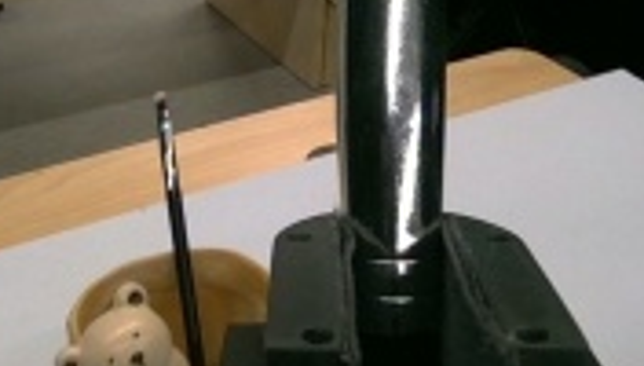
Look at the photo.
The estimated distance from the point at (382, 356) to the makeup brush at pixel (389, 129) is 26 millimetres.
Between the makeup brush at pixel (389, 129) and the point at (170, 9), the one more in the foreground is the makeup brush at pixel (389, 129).
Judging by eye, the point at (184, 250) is 299 millimetres from the camera.
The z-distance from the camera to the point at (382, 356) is 89 millimetres.
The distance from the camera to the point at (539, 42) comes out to 1630 millimetres.
